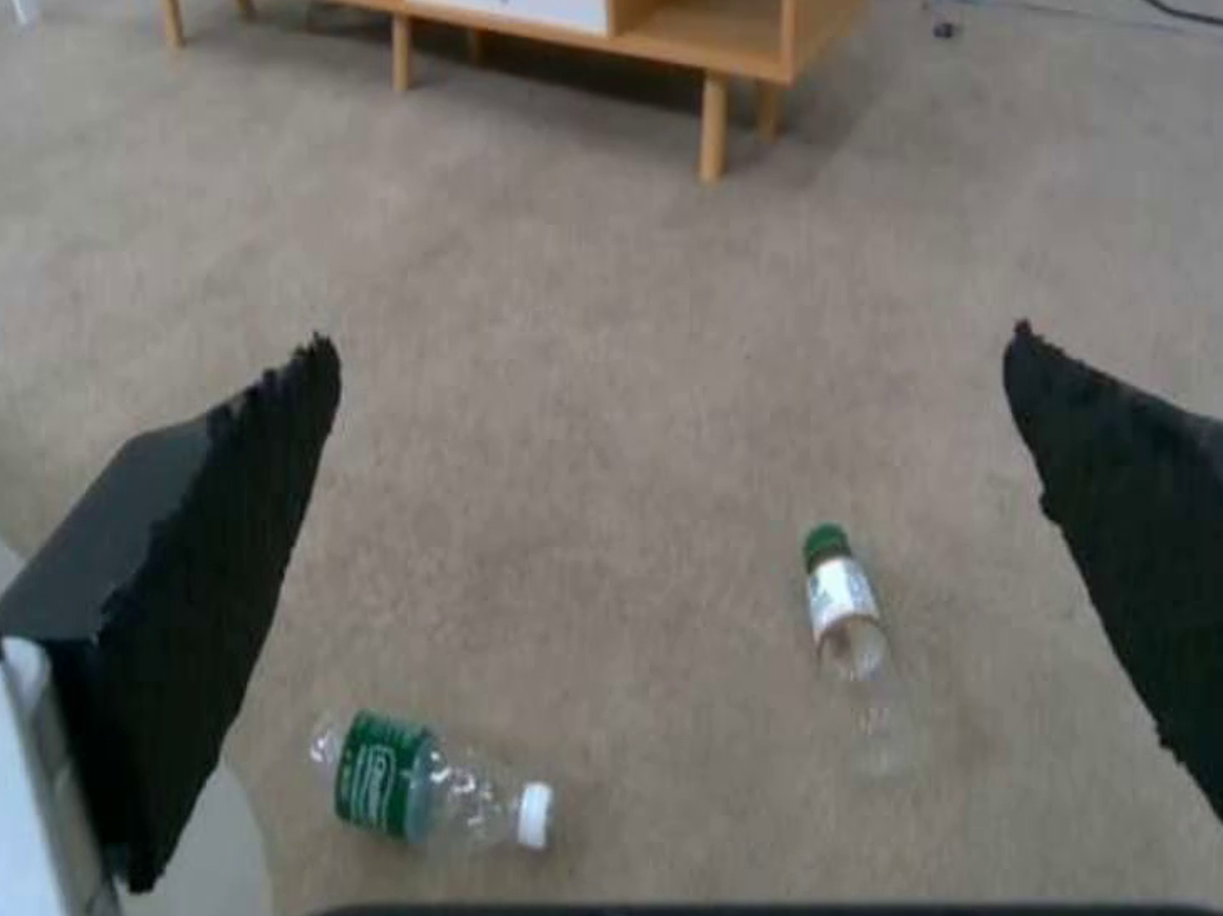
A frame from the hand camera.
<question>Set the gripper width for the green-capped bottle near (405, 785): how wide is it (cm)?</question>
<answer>Side to side, the width of the green-capped bottle near (405, 785) is about 7.5 centimeters.</answer>
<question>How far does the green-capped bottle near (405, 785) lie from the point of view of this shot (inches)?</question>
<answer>Along the camera's viewing axis, the green-capped bottle near (405, 785) is 22.1 inches out.</answer>
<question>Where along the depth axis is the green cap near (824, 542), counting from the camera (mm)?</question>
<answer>The z-distance from the camera to the green cap near (824, 542) is 681 millimeters.</answer>
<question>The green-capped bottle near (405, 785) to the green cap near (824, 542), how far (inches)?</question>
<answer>The actual distance between the green-capped bottle near (405, 785) and the green cap near (824, 542) is close to 14.1 inches.</answer>
